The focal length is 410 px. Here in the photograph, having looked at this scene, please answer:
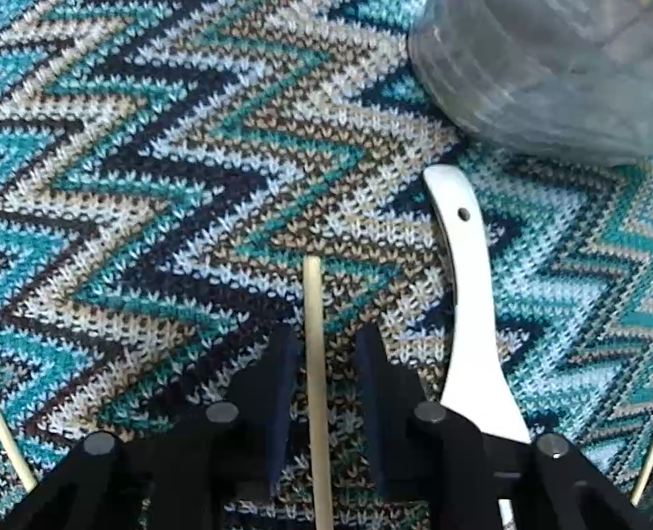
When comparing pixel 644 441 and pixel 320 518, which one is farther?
pixel 644 441

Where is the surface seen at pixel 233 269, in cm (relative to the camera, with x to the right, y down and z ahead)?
(-2.9, 0.2, 12.5)

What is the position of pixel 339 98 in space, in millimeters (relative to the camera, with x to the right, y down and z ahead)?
(5, -59, 137)

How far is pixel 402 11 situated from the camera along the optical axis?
147 mm

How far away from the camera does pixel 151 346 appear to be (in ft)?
0.387

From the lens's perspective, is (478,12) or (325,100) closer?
(478,12)

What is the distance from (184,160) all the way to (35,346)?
83mm

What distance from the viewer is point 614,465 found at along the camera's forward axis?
146 mm

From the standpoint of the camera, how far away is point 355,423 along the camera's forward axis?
12.8cm

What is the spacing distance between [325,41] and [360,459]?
0.152 metres

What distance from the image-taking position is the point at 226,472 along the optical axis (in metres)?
0.070

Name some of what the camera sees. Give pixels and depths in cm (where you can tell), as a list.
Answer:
- clear utensil holder [578,47]
- zigzag knit cloth [135,100]: 12.4 cm
- pale chopstick [315,333]: 12.7 cm
- white ceramic spoon [469,306]: 12.8 cm

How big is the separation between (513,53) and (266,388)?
113mm

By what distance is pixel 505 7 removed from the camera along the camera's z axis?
88 millimetres

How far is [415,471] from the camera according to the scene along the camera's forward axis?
72 millimetres

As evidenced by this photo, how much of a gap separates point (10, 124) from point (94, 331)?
8.7 cm

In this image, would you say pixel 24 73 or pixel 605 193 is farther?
pixel 605 193

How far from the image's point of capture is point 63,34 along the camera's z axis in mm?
119
